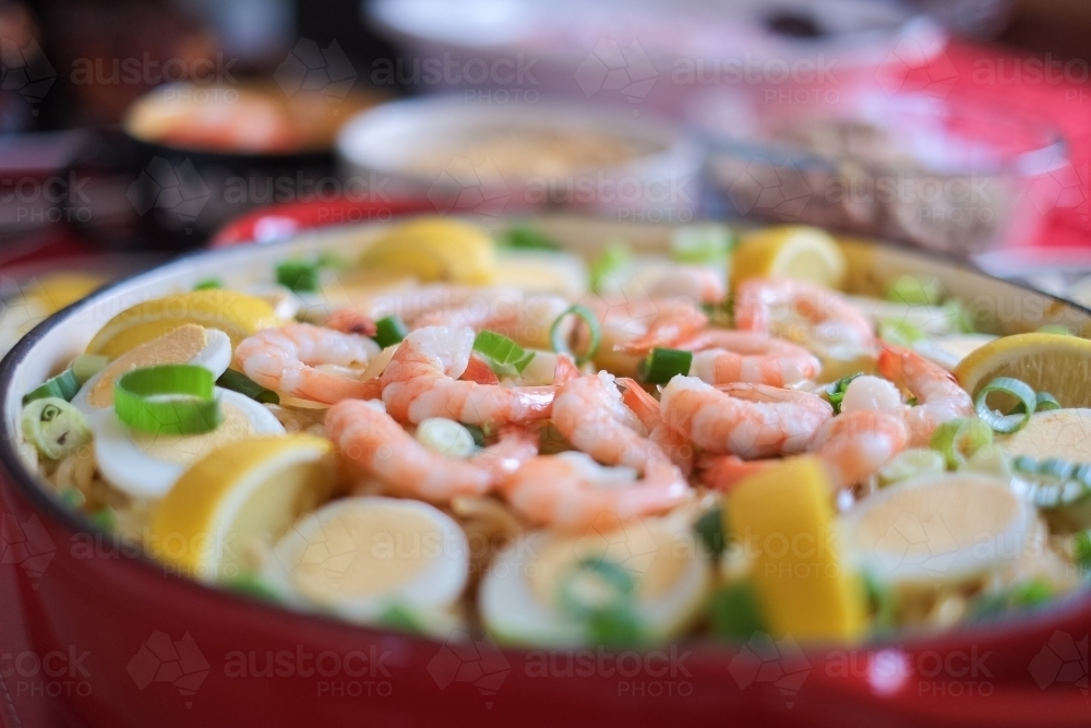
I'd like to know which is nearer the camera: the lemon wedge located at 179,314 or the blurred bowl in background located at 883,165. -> lemon wedge
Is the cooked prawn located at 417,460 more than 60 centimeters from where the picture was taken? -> no
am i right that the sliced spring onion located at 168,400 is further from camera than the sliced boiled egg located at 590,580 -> yes
